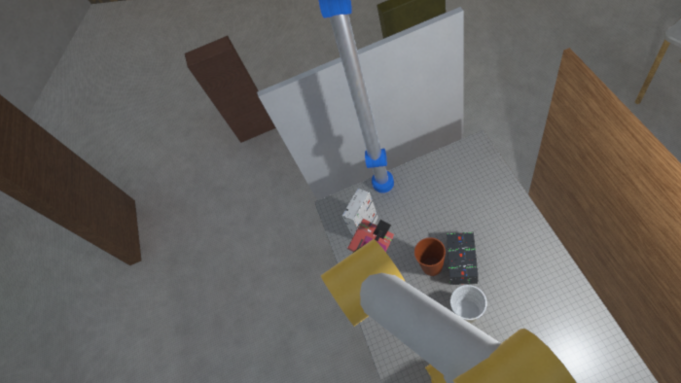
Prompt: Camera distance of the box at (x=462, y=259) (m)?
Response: 1.26 m

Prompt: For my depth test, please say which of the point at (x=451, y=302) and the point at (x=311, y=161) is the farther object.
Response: the point at (x=311, y=161)

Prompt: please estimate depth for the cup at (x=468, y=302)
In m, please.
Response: 1.25 m

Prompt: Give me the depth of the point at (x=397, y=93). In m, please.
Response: 1.50 m

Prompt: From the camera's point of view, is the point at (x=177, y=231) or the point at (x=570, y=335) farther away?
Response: the point at (x=177, y=231)

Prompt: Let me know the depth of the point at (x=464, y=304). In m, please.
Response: 1.25 m

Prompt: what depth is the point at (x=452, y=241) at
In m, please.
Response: 1.29 m

